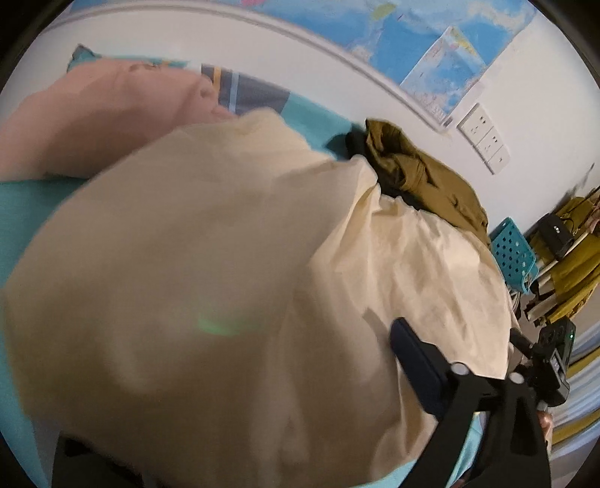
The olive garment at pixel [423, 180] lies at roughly 0.297 m from the camera.
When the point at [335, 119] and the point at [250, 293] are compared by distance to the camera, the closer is the point at [250, 293].
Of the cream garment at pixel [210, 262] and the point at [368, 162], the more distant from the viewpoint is the point at [368, 162].
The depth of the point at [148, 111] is 0.117 m.
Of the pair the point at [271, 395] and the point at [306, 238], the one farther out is the point at [306, 238].
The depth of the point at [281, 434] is 0.072 m.
